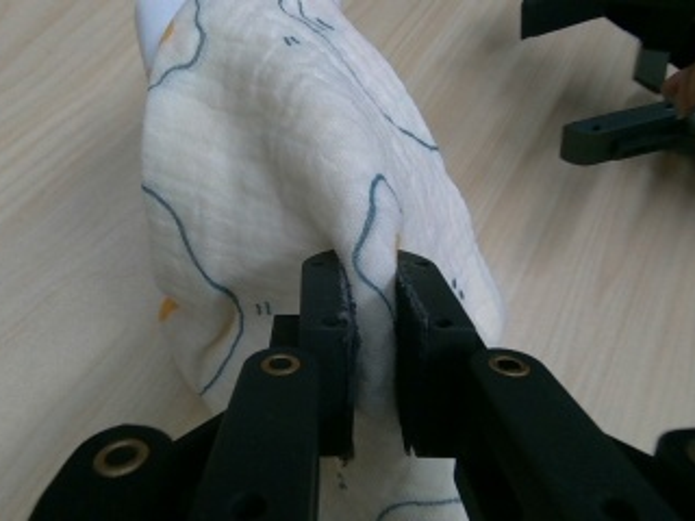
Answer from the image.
How far from the camera would you say the cloth at (x=298, y=163) is? Report lengths in m. Just the number. 0.091
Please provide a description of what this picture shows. A black gripper pinches a white patterned cloth above a light wood-grain surface, while part of another black device is visible at the upper right.
How much farther than the surface at (x=407, y=335) is the surface at (x=648, y=29) from the camera? Report lengths in m. Just the number. 0.155
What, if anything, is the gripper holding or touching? The gripper is holding a white patterned cloth.
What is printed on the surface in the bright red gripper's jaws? The gripper is black, not red.
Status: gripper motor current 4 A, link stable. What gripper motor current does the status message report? The reported gripper motor current is 4 A.
